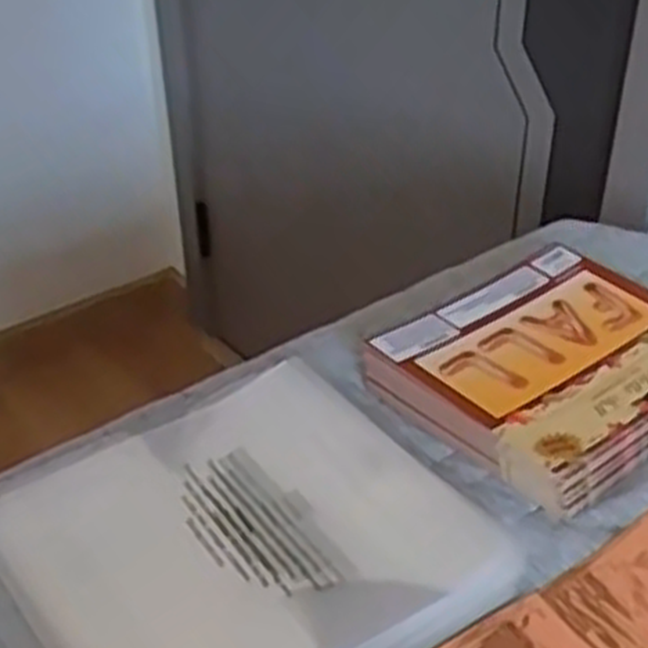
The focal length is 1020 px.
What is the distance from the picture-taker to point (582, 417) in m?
0.598

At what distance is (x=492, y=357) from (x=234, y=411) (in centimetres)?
16.8

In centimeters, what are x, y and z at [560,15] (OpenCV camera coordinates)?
(25.0, -32.3, 109.0)

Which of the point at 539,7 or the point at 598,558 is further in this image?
the point at 539,7

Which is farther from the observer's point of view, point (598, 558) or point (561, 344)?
point (561, 344)

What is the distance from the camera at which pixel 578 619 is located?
0.513m

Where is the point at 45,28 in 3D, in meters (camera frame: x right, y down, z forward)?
(-0.269, -0.285, 1.056)

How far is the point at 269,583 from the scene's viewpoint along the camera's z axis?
521 mm

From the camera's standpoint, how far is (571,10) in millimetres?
1069

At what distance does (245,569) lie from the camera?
526mm

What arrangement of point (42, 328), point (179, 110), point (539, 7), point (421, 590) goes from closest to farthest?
1. point (421, 590)
2. point (539, 7)
3. point (42, 328)
4. point (179, 110)

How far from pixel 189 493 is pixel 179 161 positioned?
1.325 metres

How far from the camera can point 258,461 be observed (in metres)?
0.591

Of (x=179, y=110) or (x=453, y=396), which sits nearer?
(x=453, y=396)

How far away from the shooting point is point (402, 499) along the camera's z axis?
545 mm

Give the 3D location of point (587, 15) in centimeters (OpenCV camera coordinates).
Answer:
(26.7, -31.0, 104.3)

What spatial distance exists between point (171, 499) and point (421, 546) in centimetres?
14.2

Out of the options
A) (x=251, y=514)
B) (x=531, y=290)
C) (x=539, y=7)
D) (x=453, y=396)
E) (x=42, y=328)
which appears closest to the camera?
(x=251, y=514)

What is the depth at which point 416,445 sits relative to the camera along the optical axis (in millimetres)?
641

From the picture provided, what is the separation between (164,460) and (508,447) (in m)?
0.198

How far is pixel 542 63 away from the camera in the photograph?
1.128 m

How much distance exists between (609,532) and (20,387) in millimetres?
1272

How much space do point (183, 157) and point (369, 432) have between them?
1.364 metres
